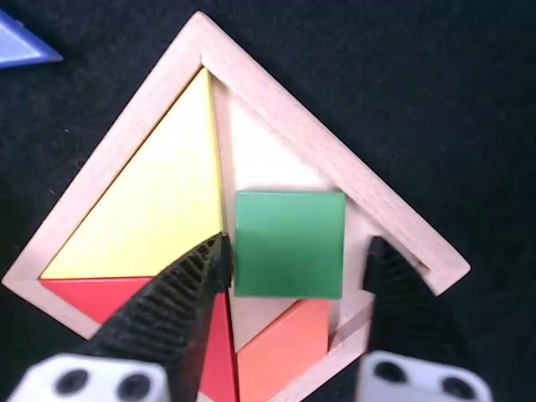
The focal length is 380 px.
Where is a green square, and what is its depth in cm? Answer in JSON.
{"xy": [289, 244], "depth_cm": 12.7}
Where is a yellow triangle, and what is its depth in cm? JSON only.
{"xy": [161, 207], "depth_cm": 13.1}
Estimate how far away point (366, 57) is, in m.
0.117
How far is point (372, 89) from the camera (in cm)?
12.0
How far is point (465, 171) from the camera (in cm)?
12.9
